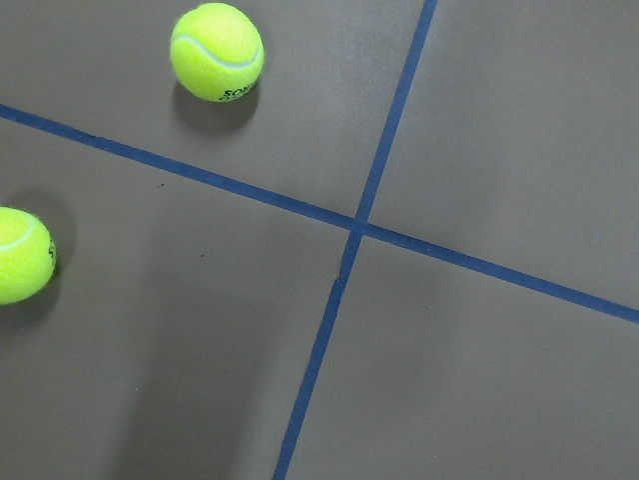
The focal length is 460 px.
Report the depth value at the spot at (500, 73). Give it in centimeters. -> 37.8 cm
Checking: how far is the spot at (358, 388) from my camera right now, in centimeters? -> 35.3 cm
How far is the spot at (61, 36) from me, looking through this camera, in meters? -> 0.374 m
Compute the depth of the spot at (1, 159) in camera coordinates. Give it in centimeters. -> 36.4 cm
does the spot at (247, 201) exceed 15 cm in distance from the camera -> yes
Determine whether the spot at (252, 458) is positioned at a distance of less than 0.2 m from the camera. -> no
